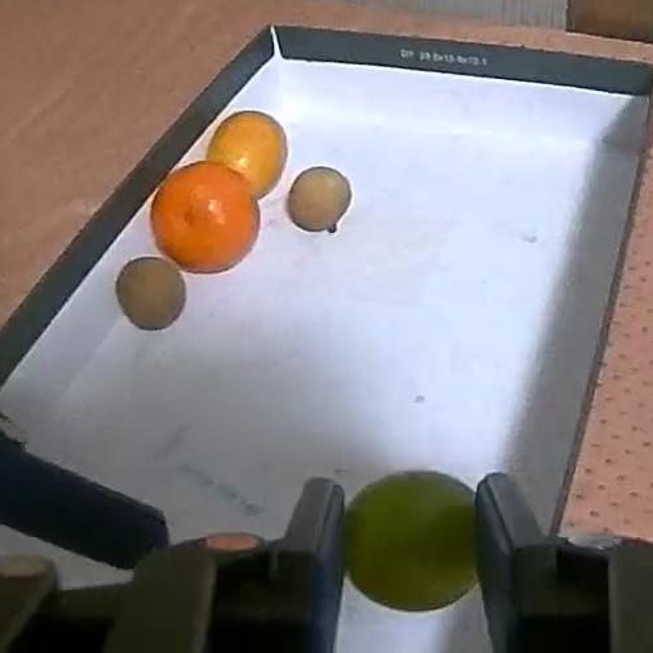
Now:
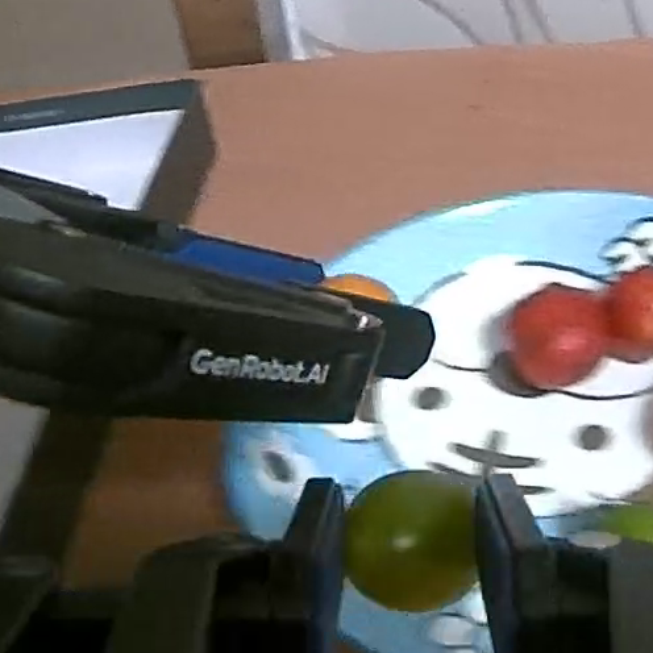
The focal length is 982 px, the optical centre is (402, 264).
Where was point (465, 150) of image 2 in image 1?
out of view
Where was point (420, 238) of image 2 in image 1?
out of view
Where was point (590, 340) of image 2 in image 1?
out of view
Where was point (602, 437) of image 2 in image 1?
out of view
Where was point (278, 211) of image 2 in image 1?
out of view
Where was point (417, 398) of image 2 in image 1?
out of view
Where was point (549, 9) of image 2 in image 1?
out of view
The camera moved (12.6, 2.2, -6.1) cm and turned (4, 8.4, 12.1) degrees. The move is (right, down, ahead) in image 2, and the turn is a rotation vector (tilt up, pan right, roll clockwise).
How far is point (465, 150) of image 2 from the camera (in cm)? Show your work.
Same point in image 1: out of view, so can't triangulate
Depth by eye ≈ 45.4 cm
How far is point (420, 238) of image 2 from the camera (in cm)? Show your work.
Same point in image 1: out of view, so can't triangulate
Depth by eye ≈ 35.5 cm
